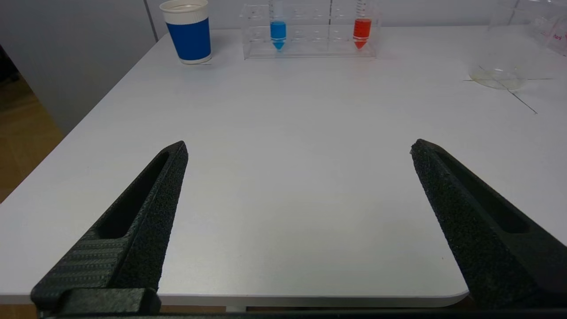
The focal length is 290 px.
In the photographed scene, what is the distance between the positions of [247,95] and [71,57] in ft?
2.109

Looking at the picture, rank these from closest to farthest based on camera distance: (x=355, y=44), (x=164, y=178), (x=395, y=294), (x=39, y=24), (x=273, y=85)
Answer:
(x=164, y=178) < (x=395, y=294) < (x=273, y=85) < (x=355, y=44) < (x=39, y=24)

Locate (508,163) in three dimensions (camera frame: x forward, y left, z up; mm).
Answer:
(297, -239, -7)

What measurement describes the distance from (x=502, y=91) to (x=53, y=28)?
38.07 inches

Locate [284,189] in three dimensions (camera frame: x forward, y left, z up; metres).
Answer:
(0.280, -0.003, -0.031)

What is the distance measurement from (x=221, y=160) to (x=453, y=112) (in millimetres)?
302

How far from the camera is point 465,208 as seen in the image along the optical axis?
0.085 metres

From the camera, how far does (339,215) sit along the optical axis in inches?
10.01

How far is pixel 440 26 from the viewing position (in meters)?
0.630

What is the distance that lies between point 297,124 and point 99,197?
0.750 ft

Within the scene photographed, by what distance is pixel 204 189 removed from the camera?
282mm

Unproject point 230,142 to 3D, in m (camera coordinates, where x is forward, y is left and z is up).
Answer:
(0.337, 0.059, 0.017)

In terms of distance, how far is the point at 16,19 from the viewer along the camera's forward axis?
70.1cm

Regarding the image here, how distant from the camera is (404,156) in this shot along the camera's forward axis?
1.015 ft

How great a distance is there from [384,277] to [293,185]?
114mm

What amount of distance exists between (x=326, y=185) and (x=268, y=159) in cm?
7.1

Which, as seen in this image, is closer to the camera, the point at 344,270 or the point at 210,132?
the point at 344,270

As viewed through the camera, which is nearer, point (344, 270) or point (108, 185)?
point (344, 270)

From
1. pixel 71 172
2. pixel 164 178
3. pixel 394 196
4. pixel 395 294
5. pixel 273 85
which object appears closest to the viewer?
pixel 164 178

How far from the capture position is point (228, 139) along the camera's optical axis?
341 millimetres

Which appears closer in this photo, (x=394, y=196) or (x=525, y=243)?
(x=525, y=243)

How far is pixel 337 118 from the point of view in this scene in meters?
0.368

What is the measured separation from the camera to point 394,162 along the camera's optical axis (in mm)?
304
